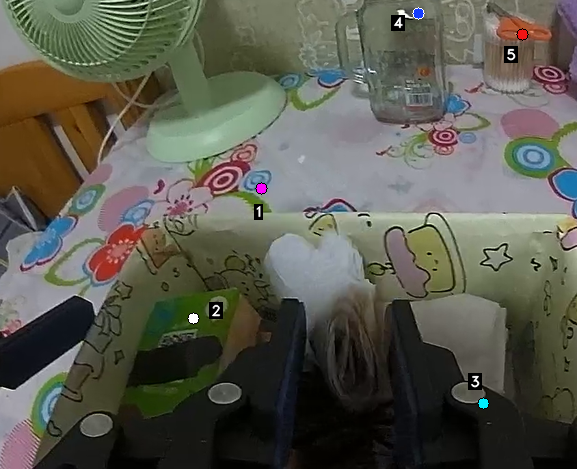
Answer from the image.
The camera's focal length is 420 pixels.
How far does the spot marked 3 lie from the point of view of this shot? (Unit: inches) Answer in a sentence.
In this image, the depth of the spot marked 3 is roughly 2.7 inches.
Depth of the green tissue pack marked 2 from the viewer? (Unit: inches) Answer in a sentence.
The camera is separated from the green tissue pack marked 2 by 6.6 inches.
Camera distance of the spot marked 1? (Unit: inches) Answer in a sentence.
The distance from the camera to the spot marked 1 comes out to 14.3 inches.
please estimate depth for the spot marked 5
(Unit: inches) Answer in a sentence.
Measured from the camera, the spot marked 5 is 12.0 inches away.
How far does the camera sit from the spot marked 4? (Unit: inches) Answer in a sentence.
The spot marked 4 is at a depth of 11.8 inches.
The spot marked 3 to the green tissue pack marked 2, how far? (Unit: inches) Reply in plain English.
Straight-line distance, the spot marked 3 to the green tissue pack marked 2: 4.9 inches.
